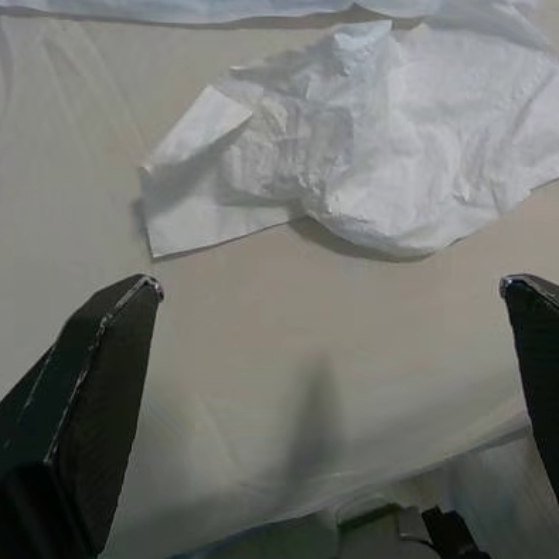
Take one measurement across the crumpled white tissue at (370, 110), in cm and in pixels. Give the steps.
True span ≈ 7.7 cm
Opposite edges: (369, 249), (371, 23)
Span in the image = √((371 - 369)² + (249 - 23)²) = 226 px
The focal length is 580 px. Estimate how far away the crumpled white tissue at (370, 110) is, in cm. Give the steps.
Distance from the camera = focal length · true span / span in the image = 580 · 7.7 / 226 = 19.8 cm
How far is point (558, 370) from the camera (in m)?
0.087
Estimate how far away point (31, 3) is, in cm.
30.8
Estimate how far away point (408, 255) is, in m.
0.208
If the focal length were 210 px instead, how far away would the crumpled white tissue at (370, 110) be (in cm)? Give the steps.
Distance from the camera = focal length · true span / span in the image = 210 · 7.7 / 226 = 7.2 cm
